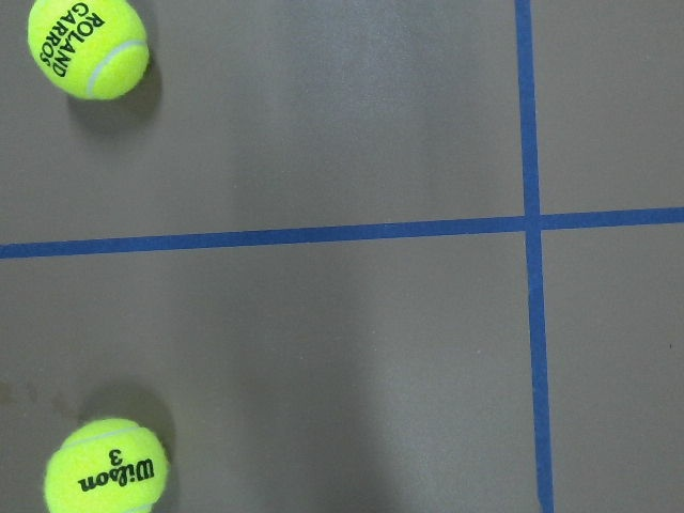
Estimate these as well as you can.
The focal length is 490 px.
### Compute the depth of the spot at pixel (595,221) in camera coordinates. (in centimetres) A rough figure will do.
32 cm.

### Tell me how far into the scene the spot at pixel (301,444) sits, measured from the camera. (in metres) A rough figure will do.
0.34 m.

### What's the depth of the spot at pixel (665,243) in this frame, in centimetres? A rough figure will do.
32 cm.

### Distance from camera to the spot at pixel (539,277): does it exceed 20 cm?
Yes.

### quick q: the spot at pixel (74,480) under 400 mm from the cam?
Yes.

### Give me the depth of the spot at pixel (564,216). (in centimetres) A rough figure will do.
32 cm.

